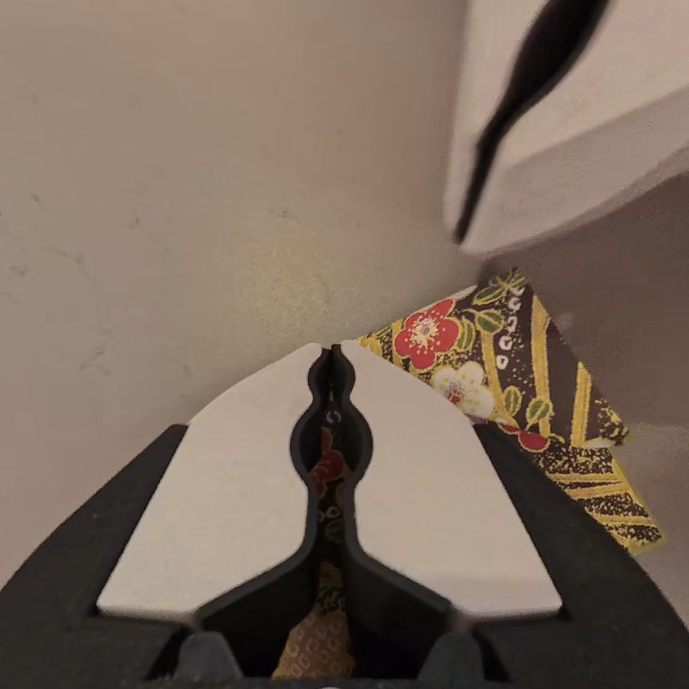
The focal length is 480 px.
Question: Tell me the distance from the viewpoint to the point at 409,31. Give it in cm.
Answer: 17.2 centimeters

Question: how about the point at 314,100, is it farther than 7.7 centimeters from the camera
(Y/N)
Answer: Y

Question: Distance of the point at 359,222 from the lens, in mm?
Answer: 157 millimeters

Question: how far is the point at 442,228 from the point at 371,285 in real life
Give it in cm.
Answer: 2.9 centimeters

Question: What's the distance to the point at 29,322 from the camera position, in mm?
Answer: 157 millimeters

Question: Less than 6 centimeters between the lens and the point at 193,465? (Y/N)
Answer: N

